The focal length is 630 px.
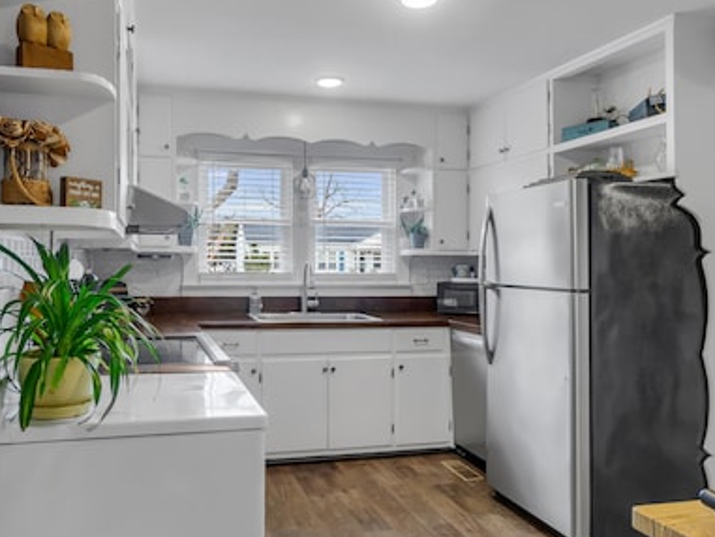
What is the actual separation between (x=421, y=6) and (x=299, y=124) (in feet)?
5.48

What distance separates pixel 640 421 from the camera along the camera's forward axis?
9.56 feet

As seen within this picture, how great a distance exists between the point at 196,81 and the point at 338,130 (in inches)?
40.4

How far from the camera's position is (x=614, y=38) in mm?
3209

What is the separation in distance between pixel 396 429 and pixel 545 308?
4.78 ft

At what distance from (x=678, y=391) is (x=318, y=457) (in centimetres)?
197

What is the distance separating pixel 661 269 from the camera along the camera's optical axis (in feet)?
9.62

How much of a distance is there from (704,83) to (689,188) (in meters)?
0.48

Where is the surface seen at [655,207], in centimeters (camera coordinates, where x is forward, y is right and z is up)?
(291, 129, 27)

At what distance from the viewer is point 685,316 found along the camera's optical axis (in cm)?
298

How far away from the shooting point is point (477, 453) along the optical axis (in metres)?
3.87

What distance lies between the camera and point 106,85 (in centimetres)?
144

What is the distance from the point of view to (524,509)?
125 inches

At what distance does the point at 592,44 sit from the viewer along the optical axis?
3.28 metres

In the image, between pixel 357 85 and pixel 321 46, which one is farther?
pixel 357 85

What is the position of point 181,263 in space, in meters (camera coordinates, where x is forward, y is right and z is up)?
(4.11, -1.18, 0.03)

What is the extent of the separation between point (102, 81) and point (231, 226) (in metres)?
2.92

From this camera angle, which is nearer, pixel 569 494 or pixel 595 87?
pixel 569 494

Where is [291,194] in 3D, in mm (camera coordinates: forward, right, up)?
(4470, -478, 532)

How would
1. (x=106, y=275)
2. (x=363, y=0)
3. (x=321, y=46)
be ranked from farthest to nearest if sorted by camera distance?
(x=106, y=275), (x=321, y=46), (x=363, y=0)

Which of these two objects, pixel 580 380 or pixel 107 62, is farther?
pixel 580 380

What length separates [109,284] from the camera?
4.94ft

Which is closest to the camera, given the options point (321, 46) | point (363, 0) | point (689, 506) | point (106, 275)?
point (689, 506)
